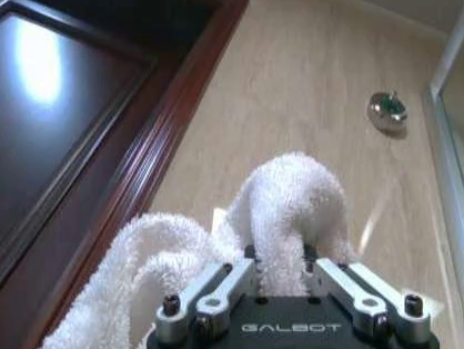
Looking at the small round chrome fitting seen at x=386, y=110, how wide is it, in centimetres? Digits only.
9.4
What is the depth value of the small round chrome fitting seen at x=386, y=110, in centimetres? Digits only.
84.5
